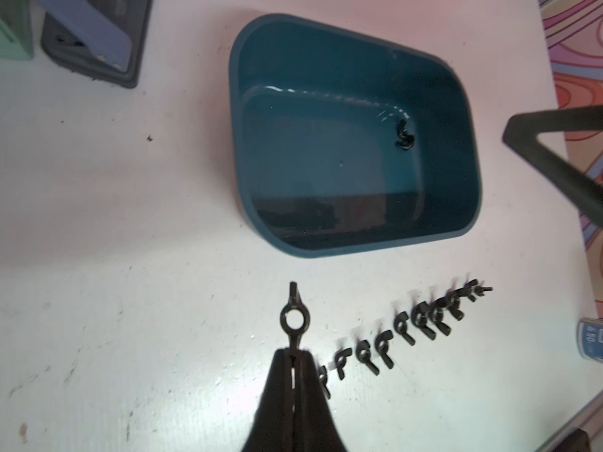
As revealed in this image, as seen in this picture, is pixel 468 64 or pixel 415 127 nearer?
pixel 415 127

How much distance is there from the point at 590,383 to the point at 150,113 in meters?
0.73

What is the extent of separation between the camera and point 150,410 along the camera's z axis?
178 millimetres

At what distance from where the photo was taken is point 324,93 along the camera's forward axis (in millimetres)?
255

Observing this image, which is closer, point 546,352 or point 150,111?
point 150,111

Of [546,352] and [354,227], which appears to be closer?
[354,227]

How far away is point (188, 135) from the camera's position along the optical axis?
0.670 ft

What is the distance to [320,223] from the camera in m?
0.25

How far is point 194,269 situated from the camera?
198 millimetres

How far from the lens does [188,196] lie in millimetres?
200

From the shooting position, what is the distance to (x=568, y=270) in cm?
45.0

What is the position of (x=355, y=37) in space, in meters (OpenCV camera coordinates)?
(0.043, -0.141, 0.201)

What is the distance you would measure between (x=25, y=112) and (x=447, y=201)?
1.216 ft

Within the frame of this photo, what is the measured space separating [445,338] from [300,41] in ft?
1.08

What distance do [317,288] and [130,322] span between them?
5.95 inches

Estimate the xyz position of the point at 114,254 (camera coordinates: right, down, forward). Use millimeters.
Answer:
(-133, 19, 176)

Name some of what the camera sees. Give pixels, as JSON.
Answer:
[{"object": "black wing nut", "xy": [293, 319]}]

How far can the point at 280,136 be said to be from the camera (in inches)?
9.30
